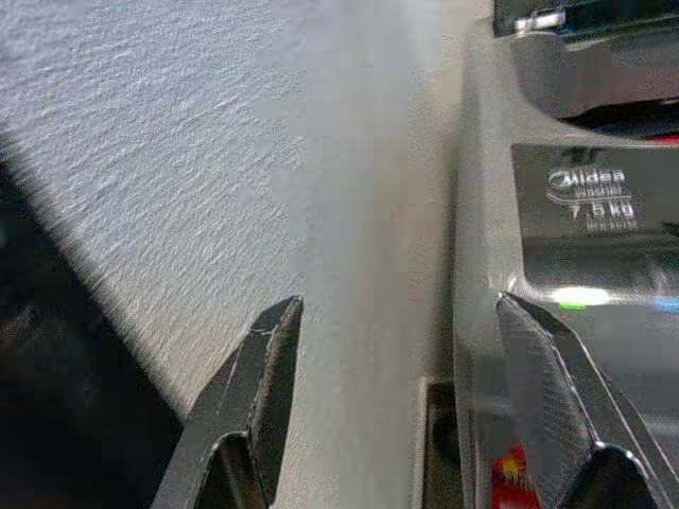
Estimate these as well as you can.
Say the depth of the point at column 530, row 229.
164 mm, roughly.
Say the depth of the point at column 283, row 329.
92 mm, roughly.
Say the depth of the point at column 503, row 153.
199 mm, roughly.
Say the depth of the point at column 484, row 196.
180 mm, roughly.
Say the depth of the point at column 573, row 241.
158 mm, roughly.
